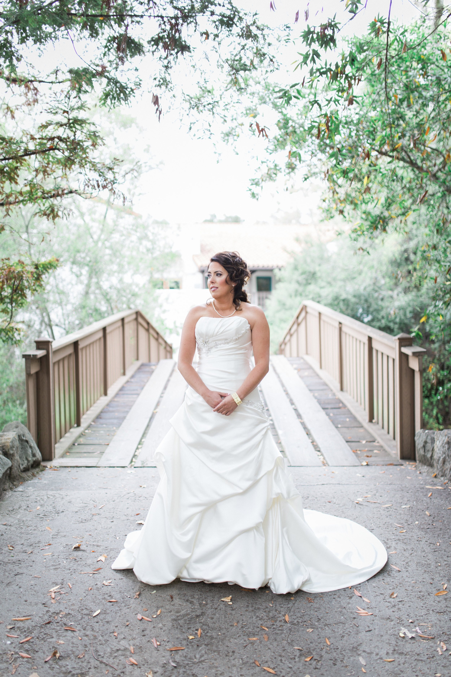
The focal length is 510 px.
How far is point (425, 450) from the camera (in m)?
4.88
